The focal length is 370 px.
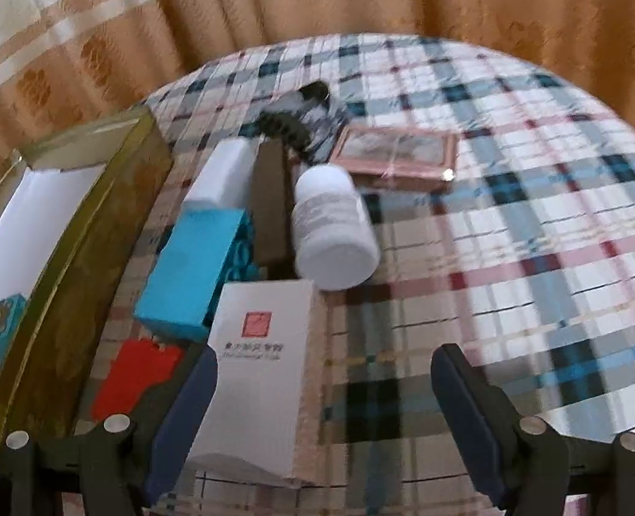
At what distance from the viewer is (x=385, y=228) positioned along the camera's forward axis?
189 mm

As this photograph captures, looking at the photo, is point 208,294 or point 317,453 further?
point 208,294

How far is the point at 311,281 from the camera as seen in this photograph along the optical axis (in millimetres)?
147

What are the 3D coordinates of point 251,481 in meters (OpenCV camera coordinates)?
(-0.025, 0.086, 0.123)

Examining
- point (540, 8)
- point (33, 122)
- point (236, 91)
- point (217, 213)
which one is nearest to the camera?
point (217, 213)

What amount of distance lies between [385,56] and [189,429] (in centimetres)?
33.5

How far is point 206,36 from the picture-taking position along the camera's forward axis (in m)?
0.42

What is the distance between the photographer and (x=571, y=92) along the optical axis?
218 mm

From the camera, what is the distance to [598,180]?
0.541 feet

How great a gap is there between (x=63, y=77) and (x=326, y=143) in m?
0.61

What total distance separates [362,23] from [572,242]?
1.194ft

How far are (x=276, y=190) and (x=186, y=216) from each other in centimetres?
4.9

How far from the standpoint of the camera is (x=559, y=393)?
0.11 metres

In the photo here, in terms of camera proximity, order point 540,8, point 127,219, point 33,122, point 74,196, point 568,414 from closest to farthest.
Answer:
point 568,414 → point 127,219 → point 74,196 → point 540,8 → point 33,122

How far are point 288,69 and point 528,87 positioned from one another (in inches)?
8.80

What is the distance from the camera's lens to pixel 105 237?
0.19 meters

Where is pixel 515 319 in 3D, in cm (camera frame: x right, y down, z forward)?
(8.3, 2.6, 13.9)

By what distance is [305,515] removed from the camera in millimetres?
111

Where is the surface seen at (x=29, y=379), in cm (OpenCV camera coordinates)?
(-13.1, 5.6, 12.5)

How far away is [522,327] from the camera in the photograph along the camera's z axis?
0.14m

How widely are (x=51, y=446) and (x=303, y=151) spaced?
0.20 m

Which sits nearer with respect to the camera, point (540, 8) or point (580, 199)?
point (580, 199)

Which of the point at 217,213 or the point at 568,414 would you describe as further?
the point at 217,213
